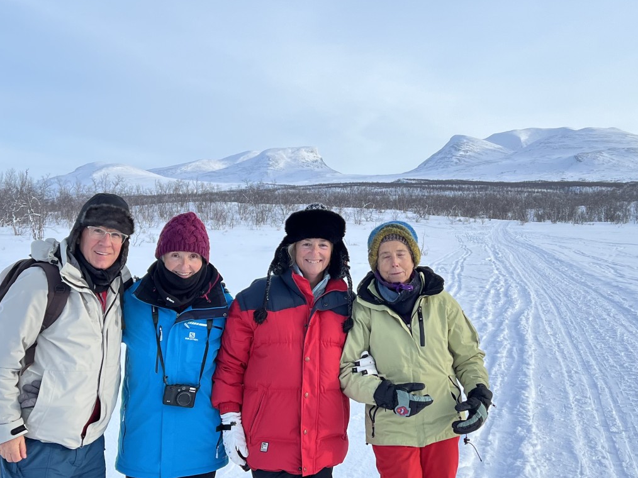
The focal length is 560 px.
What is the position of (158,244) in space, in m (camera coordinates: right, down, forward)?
(-0.64, 0.03, 2.29)

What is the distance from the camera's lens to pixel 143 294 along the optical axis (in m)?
2.38

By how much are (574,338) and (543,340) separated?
0.40 m

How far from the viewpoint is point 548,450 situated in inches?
150

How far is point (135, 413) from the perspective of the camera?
241cm

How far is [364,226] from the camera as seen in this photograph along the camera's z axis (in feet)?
90.0

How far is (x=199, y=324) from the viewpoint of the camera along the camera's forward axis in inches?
95.3

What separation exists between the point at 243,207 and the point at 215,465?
105 feet

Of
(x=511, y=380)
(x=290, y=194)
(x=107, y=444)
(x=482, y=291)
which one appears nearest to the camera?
(x=107, y=444)

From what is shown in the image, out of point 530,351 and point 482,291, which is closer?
point 530,351

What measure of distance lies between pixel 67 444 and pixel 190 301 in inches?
27.4

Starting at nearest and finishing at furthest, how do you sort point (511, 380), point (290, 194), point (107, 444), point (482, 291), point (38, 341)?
point (38, 341) → point (107, 444) → point (511, 380) → point (482, 291) → point (290, 194)

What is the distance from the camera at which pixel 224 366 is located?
8.00 ft

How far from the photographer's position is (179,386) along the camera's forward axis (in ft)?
7.82

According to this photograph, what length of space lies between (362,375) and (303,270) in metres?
0.54

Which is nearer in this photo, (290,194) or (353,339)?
(353,339)

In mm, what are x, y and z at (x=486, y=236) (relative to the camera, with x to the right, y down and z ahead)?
(7608, -78, 24725)

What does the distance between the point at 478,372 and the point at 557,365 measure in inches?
145

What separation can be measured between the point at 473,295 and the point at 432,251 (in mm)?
7455

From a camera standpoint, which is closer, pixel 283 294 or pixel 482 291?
pixel 283 294

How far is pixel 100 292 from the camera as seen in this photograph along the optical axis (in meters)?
2.34

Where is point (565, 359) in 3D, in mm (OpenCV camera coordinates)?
(2645, 1300, 5798)

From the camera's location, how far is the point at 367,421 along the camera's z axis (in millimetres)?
2490
